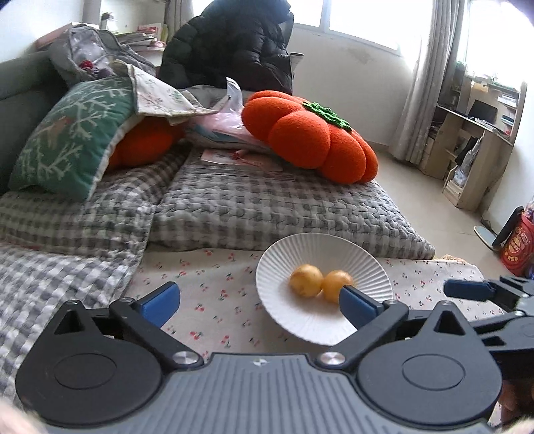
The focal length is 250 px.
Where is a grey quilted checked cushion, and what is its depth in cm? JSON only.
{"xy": [204, 210], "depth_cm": 41.9}
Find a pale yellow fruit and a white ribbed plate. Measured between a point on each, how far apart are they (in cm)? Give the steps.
Pale yellow fruit: at (304, 280), depth ~ 34.7 cm
White ribbed plate: at (316, 320), depth ~ 32.2 cm
Difference across the image ~ 5.4 cm
Depth difference = 34.7 - 32.2 = 2.5 cm
Distance = sqrt(difference across the image**2 + depth difference**2) = sqrt(5.4**2 + 2.5**2) = 6.0 cm
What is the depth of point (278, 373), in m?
0.06
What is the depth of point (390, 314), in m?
0.08
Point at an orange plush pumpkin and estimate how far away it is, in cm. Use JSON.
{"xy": [303, 131], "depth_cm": 45.4}
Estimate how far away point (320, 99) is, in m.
2.02
